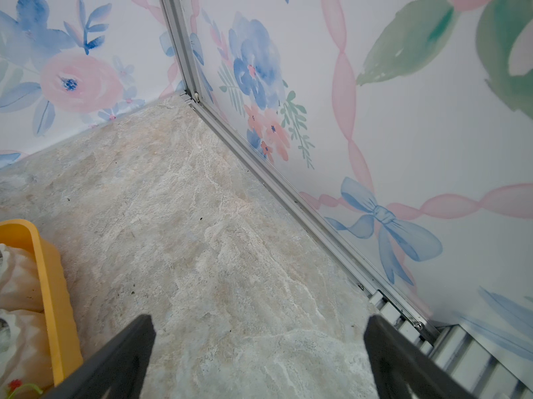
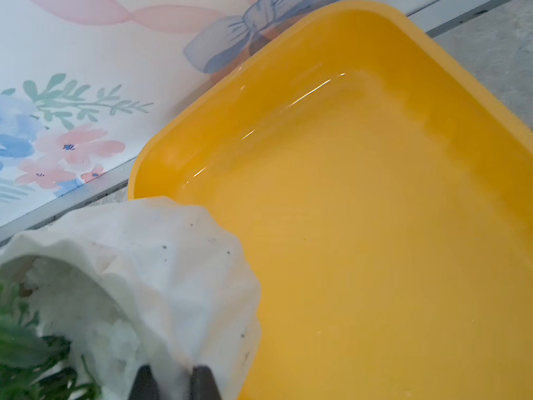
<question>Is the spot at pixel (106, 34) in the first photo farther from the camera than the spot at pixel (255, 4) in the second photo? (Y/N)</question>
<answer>Y</answer>
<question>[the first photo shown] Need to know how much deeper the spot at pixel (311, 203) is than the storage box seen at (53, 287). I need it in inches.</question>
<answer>5.7</answer>
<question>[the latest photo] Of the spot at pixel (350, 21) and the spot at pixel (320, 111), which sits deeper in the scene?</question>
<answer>spot at pixel (320, 111)</answer>
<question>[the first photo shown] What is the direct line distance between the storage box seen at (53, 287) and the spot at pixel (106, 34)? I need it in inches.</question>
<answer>18.2</answer>
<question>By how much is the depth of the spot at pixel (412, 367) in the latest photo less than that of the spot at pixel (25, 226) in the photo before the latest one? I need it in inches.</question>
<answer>2.4</answer>
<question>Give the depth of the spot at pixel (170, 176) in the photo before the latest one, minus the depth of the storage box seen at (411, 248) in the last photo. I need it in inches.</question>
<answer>7.1</answer>
